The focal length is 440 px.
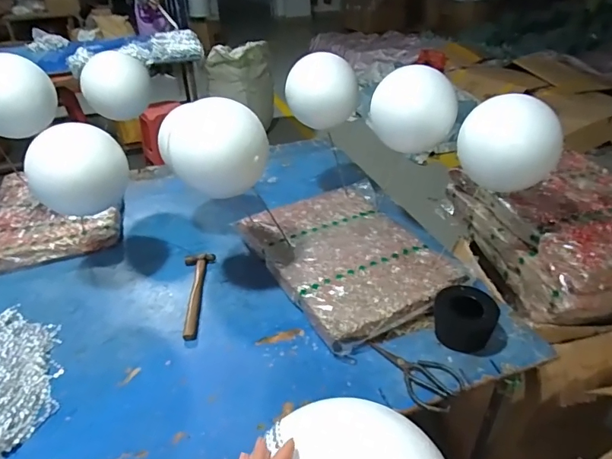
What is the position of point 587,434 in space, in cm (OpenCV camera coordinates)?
(81.3, 59.2, 128.3)

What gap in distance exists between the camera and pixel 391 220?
119.0cm

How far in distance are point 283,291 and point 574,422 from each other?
100.1 cm

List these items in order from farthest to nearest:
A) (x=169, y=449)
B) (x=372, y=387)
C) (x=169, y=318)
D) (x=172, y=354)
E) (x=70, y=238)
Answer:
(x=70, y=238) > (x=169, y=318) > (x=172, y=354) > (x=372, y=387) > (x=169, y=449)

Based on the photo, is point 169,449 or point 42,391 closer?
point 169,449

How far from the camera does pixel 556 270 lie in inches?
36.08

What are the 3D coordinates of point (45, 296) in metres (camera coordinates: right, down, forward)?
(-0.621, 0.161, 1.061)

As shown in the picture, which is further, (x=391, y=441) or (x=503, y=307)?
(x=503, y=307)

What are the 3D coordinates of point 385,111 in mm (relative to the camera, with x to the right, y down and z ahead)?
(187, -280, 1052)

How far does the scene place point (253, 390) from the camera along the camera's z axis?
80.5cm

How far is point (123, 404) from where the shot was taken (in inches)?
31.48

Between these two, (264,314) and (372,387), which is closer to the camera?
(372,387)

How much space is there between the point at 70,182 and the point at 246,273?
0.443m

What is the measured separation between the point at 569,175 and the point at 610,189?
0.100 metres

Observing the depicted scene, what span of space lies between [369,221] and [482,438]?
1.897 feet

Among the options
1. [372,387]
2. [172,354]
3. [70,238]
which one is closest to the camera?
[372,387]

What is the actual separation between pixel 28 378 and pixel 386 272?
2.421 ft

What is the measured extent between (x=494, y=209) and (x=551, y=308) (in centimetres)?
29.9

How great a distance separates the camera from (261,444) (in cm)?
35.9

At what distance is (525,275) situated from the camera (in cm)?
102.1

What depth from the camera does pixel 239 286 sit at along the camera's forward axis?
3.492 feet

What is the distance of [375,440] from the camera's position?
35.6 cm

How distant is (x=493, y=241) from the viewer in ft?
3.652
